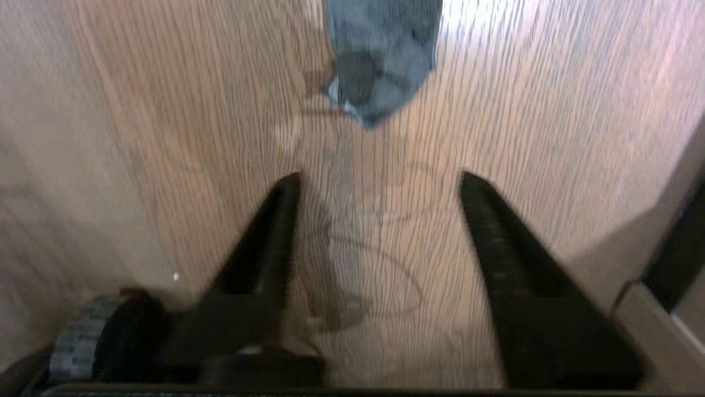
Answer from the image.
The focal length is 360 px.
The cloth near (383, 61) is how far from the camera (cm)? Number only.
27.5
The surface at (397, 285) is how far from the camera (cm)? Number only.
48.3
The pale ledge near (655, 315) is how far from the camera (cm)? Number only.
41.6
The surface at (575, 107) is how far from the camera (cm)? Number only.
34.2
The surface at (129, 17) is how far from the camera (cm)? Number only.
31.6
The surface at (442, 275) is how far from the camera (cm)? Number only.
46.9
